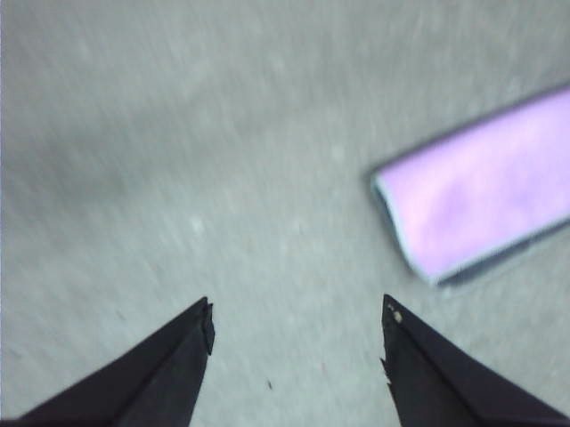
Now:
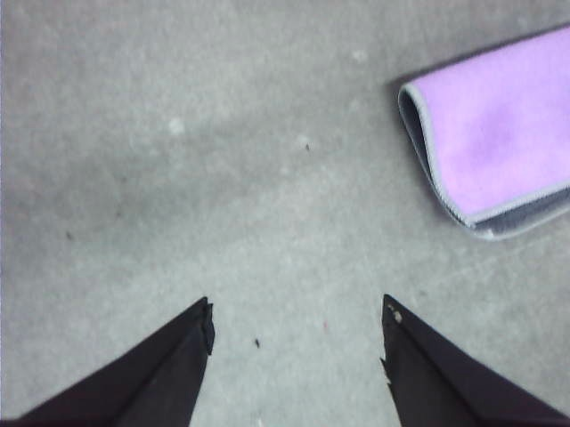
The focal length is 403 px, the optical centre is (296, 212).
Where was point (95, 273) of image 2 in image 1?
hidden
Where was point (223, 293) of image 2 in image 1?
[243, 348]
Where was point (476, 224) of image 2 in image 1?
[438, 281]
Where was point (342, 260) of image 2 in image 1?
[334, 315]
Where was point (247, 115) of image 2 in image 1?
[252, 209]
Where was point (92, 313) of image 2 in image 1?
hidden
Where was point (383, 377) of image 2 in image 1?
[372, 404]
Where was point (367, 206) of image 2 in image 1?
[351, 271]
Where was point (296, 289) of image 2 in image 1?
[299, 341]
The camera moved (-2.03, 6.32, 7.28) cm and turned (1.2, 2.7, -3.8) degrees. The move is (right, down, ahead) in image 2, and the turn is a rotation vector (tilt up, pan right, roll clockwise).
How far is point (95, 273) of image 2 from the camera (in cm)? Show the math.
Same point in image 1: hidden, so can't triangulate
Estimated depth ≈ 23.4 cm
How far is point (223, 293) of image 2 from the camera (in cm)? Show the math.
Same point in image 1: (243, 348)
Lens distortion: small
With the camera's turn undone = (243, 348) rotated by (-1.2, -2.7, 3.8) degrees = (214, 354)
Disparity in y = 354 - 293 = 61 px
Pixels from centre = 354 - 212 = 142 px
Depth = (focal length * move down - pixels from centre * move ahead) / disparity = (403 * 6.32 - 142 * 7.28) / 61 = (2546.96 - 1033.76) / 61 = 1513.2 / 61 = 24.8 cm
